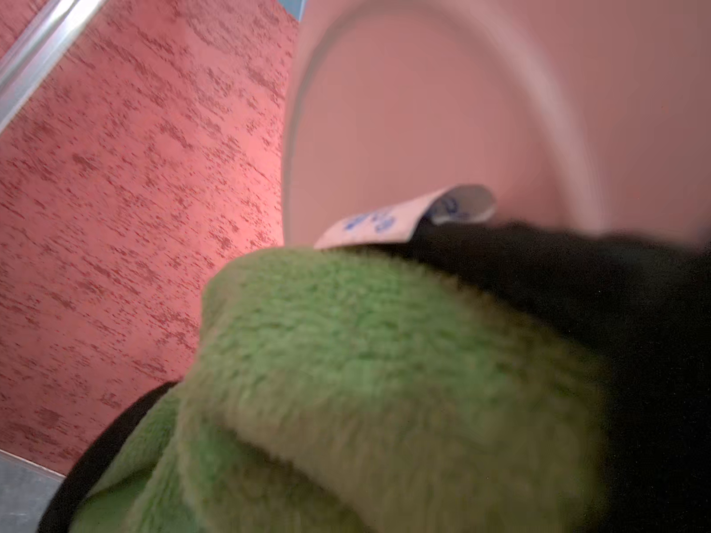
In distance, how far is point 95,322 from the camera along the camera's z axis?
548 millimetres

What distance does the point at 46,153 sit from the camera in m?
0.508

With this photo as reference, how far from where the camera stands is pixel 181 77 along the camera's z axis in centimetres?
57.2

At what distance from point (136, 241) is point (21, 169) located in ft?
0.699

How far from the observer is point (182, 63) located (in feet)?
1.874

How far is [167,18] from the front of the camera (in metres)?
0.557

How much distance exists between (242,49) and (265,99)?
0.101 meters

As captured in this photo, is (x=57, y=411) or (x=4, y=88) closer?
(x=4, y=88)

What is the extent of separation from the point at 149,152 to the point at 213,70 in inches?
7.93

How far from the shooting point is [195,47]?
57.7cm

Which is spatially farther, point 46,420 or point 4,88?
point 46,420

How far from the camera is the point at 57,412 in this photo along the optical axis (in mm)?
536

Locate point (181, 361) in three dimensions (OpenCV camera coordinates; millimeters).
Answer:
(-362, 185, 601)

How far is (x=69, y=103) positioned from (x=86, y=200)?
0.166m

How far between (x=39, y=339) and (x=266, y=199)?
487mm

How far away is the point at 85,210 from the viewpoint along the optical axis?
0.533 meters

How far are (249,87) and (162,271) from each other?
0.399 m

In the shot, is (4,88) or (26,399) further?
(26,399)

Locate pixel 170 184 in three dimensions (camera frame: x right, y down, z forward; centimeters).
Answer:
(-37.1, -15.5, 57.6)

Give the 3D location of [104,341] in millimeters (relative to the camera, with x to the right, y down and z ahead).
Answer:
(-490, 137, 555)

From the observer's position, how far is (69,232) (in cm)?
52.7
